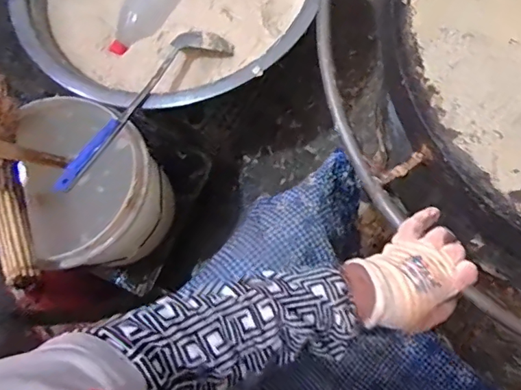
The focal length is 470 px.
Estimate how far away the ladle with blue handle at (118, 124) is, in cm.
71.4
